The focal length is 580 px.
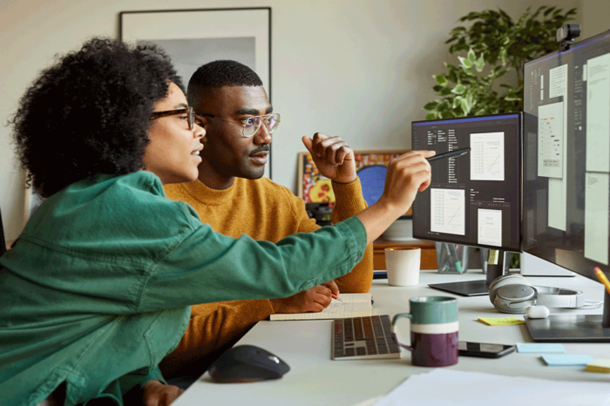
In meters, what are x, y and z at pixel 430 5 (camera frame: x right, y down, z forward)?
(0.69, -1.09, 3.18)

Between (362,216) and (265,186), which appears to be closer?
(362,216)

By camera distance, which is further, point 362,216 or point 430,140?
point 430,140

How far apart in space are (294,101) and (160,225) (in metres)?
2.57

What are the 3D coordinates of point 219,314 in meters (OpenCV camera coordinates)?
(-0.18, 0.23, 1.22)

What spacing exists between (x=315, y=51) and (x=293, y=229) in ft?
6.23

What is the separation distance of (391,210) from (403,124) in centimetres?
233

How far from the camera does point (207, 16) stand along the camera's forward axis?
3.36 m

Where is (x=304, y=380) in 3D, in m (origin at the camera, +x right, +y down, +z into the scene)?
(0.00, 0.25, 0.81)

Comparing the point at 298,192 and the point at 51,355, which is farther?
the point at 298,192

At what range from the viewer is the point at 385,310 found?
4.13 ft

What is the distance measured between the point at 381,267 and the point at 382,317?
60.2 inches

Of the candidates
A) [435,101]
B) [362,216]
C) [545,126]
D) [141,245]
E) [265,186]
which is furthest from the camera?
[435,101]

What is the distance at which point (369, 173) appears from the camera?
320 cm

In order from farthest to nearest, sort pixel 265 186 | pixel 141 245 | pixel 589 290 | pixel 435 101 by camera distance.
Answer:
pixel 435 101, pixel 265 186, pixel 589 290, pixel 141 245

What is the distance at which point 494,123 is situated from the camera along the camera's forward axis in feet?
4.59

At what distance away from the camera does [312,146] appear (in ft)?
4.49

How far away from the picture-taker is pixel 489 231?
1.44 meters

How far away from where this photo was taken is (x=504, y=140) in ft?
4.49

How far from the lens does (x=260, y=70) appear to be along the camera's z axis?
330cm

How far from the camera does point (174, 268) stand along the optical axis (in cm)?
82

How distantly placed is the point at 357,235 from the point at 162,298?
0.31 metres

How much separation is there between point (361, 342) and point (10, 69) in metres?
3.33
